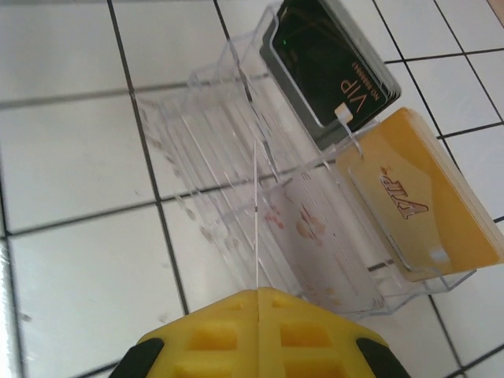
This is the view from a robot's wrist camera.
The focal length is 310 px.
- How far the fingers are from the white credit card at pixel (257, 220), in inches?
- roughly 5.7 inches
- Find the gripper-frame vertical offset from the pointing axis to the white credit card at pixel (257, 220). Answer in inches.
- down: 2.1 inches
